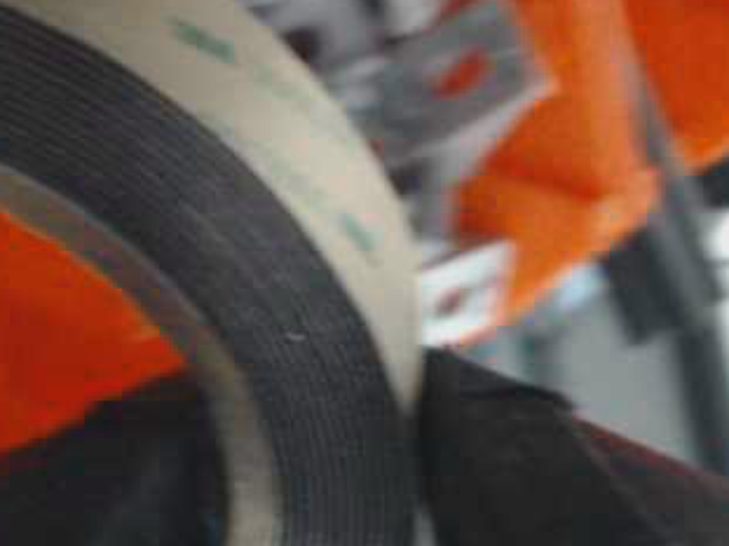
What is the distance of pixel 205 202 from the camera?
0.128m

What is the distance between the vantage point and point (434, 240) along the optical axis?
23.9cm

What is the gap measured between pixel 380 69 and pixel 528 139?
0.034 meters

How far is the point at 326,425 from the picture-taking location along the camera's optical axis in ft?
0.455

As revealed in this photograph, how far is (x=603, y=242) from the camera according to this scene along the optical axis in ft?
0.916

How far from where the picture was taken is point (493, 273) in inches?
11.16

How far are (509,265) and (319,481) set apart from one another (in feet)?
0.488

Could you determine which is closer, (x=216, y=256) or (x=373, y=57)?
(x=216, y=256)

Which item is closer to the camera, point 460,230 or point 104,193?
point 104,193

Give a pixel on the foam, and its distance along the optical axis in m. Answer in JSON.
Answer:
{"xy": [101, 115], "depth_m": 0.124}

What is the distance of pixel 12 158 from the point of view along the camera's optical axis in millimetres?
125

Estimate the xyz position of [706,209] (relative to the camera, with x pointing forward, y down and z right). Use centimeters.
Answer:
(67.4, -2.8, 15.4)

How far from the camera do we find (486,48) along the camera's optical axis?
0.252m

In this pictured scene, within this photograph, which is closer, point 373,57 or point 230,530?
point 230,530

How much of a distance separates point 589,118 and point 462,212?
0.033 metres

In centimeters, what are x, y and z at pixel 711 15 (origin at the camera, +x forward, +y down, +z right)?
(35.4, -6.1, 8.2)

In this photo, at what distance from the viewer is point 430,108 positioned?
10.01 inches
